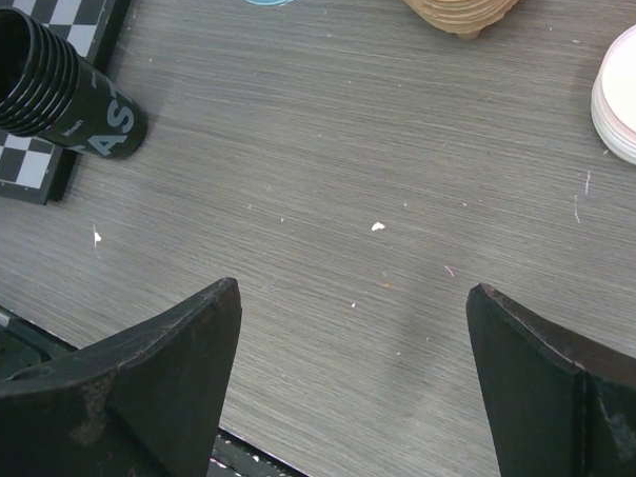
The surface at (260, 184) lies at roughly 402 mm from the camera.
distance from the surface at (86, 256) to the surface at (91, 227) is roughly 28 mm
Of the two, the surface at (86, 256) and the surface at (373, 272), the farther is the surface at (86, 256).
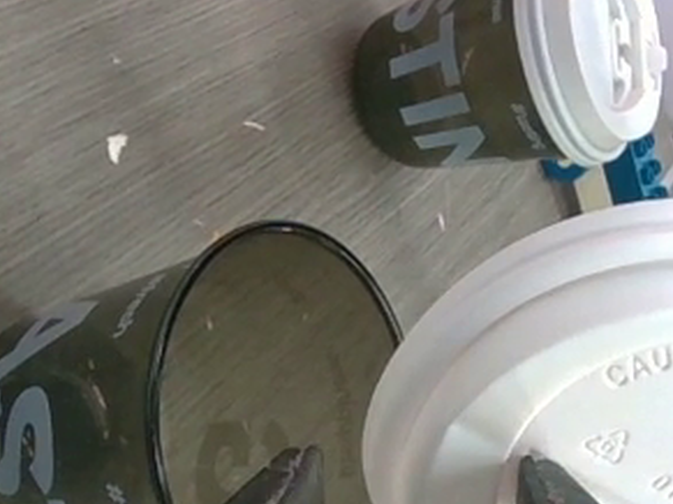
The surface at (641, 121) lies at roughly 383 mm from the camera.
distance from the surface at (447, 100) to the surface at (641, 121) is roughly 77 mm
Of the two, the surface at (385, 440) and the surface at (447, 100), the farther is the surface at (447, 100).
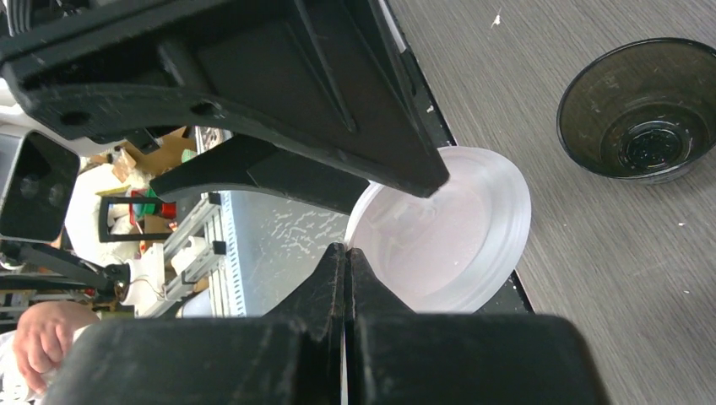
The surface at (561, 182) lies at roughly 331 mm from the camera.
distance from the surface at (653, 110) to the surface at (254, 310) is roughly 602 mm
Of the two, the surface at (42, 203) and the surface at (332, 17), the farther is the surface at (42, 203).
